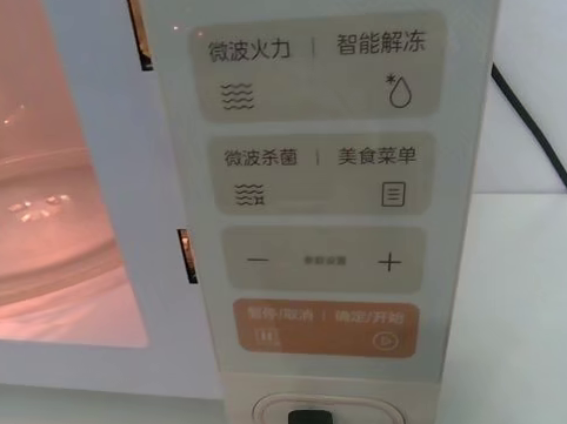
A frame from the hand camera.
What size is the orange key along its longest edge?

6.0 cm

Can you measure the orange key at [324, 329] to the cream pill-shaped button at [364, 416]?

4.4 cm

